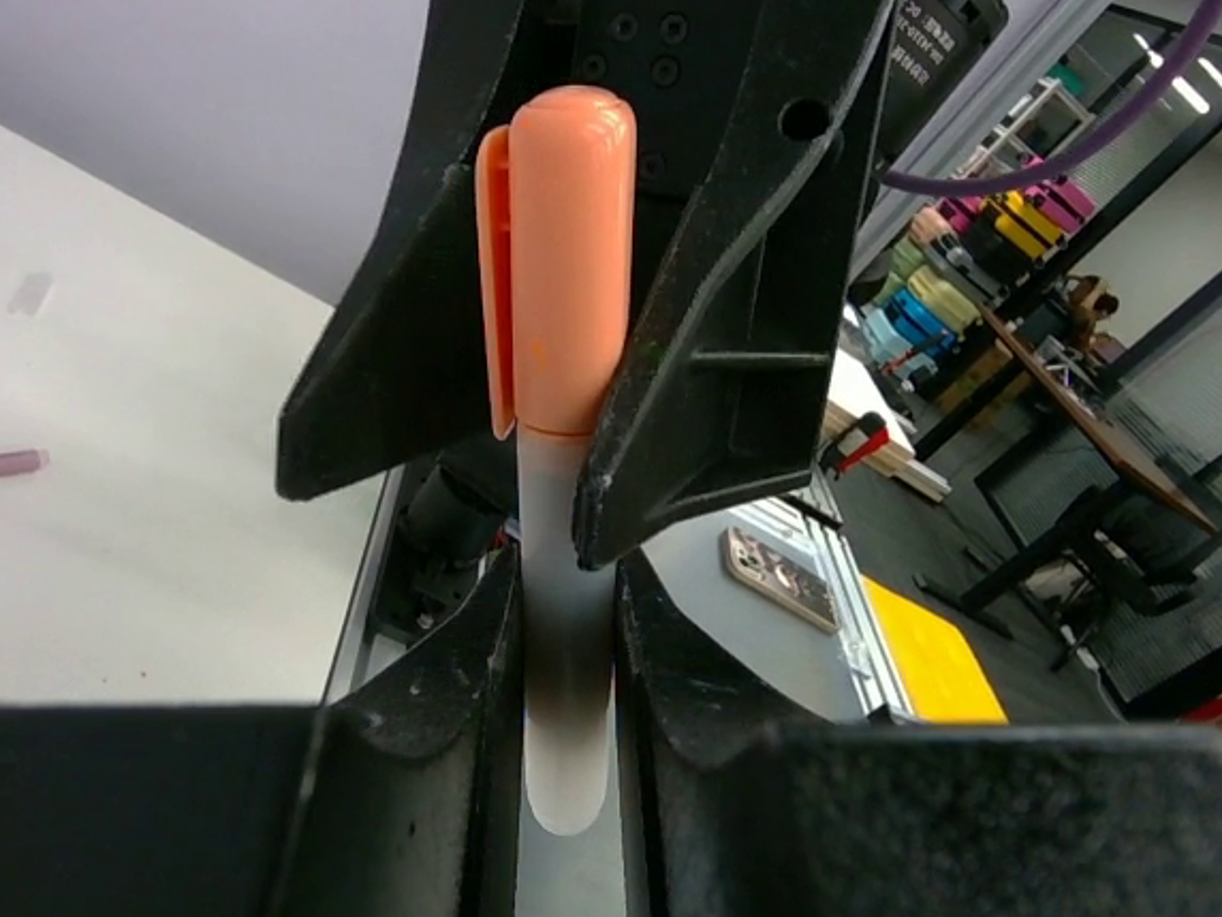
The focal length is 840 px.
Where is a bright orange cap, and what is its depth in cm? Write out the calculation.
Location: (556, 169)
Edge pixels: (556, 90), (556, 432)
Size in the image = 432 - 90 = 342 px
Physical size ≈ 4.0 cm
Depth = focal length × physical size / size in the image = 840 × 4.0 / 342 = 9.8 cm
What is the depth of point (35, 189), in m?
0.634
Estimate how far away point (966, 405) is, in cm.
418.0
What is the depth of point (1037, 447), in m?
4.268
